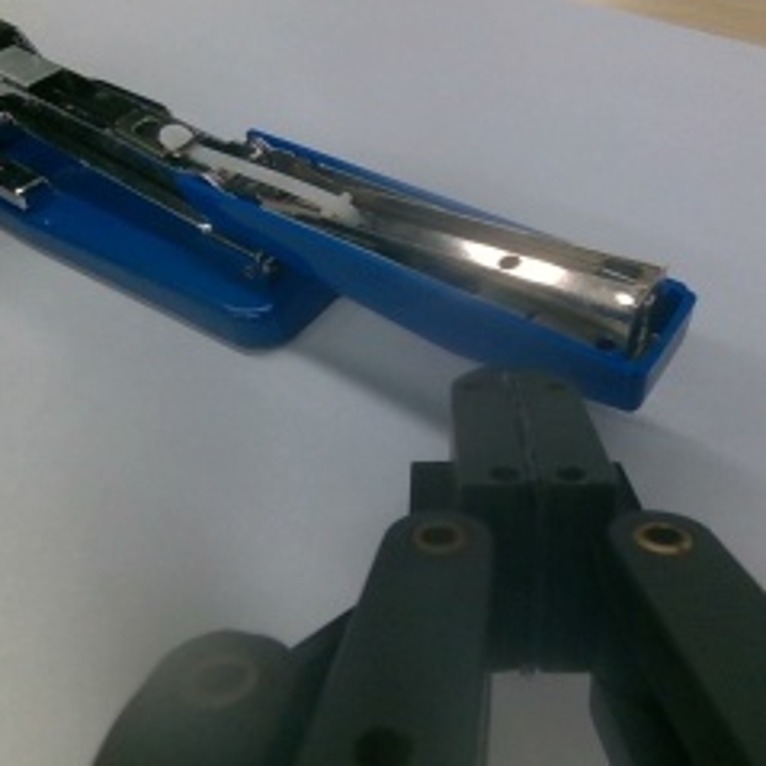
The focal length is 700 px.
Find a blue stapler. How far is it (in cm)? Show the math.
Position in the image: (238, 229)
Endpoints: (257, 349), (329, 157)
Apparent size = sqrt((329 - 257)^2 + (349 - 157)^2) = 205 px
True size ≈ 4.7 cm
Distance from the camera = focal length * true size / apparent size = 700 * 4.7 / 205 = 16.0 cm
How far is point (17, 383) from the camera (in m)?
0.162
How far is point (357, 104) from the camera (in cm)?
23.7
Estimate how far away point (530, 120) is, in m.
0.226
